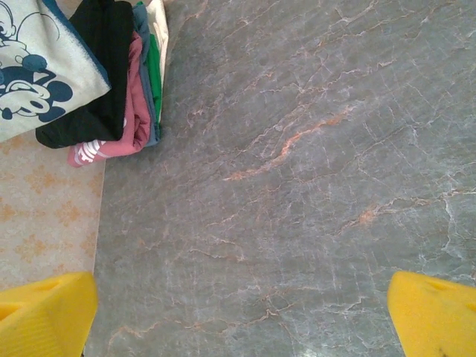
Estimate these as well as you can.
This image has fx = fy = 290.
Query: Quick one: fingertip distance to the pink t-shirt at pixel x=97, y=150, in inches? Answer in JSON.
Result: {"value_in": 17.5}
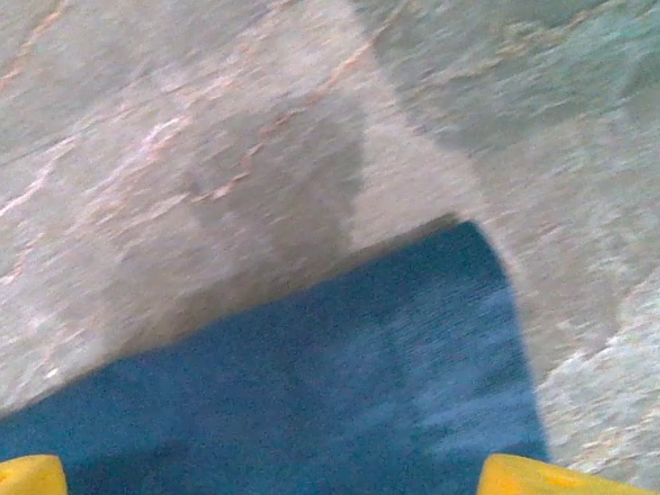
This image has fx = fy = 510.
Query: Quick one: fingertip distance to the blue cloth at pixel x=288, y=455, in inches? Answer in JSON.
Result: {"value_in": 1.3}
